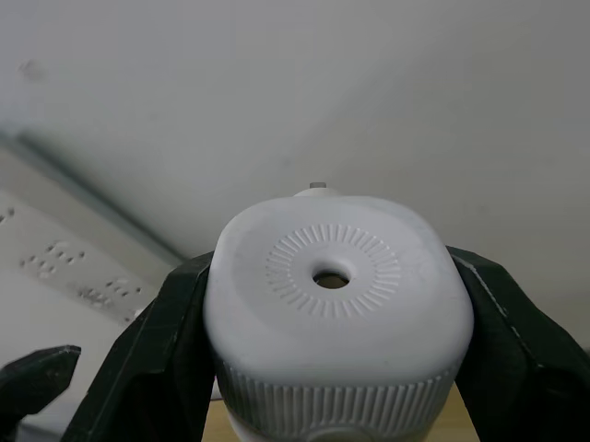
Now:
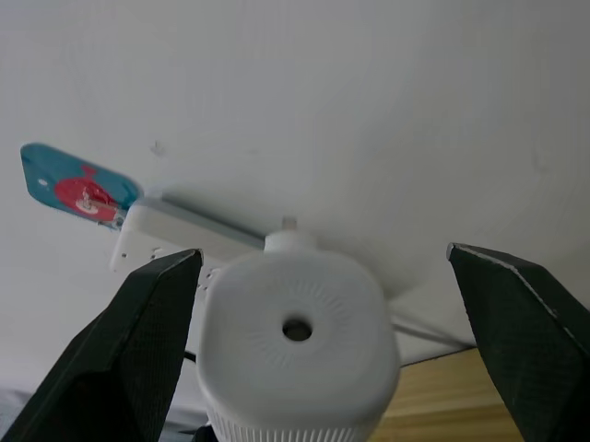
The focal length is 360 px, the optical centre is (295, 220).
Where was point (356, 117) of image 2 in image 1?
[310, 108]
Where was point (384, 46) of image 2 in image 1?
[364, 43]
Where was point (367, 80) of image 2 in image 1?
[335, 72]
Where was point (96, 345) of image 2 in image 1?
on the gripper
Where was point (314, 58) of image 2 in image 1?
[291, 26]
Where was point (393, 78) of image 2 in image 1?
[360, 80]
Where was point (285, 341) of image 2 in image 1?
moved
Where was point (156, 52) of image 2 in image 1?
out of view
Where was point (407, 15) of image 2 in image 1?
[396, 20]
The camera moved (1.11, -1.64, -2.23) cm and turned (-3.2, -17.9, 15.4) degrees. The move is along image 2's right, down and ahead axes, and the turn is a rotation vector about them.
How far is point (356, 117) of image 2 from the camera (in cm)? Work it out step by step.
Same point in image 1: (310, 108)
Lens distortion: small
With the camera's turn undone = (310, 108) rotated by (3.2, 17.9, -15.4) degrees = (392, 64)
Parallax in y = 64 − 117 = -53 px
Pixels from centre = 64 − 220 = -156 px
Depth = (focal length × move down − pixels from centre × move ahead) / parallax = (360 × (-1.64) − (-156) × (-2.23)) / (-53) = (-590.4 − 347.88) / (-53) = -938.28 / (-53) = 17.7 cm
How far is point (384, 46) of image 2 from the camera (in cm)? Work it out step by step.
Same point in image 1: (364, 43)
Lens distortion: small
With the camera's turn undone = (364, 43) rotated by (3.2, 17.9, -15.4) degrees = (433, -31)
Parallax in y = -31 − 46 = -77 px
Pixels from centre = -31 − 220 = -251 px
Depth = (focal length × move down − pixels from centre × move ahead) / parallax = (360 × (-1.64) − (-251) × (-2.23)) / (-77) = (-590.4 − 559.73) / (-77) = -1150.13 / (-77) = 14.9 cm
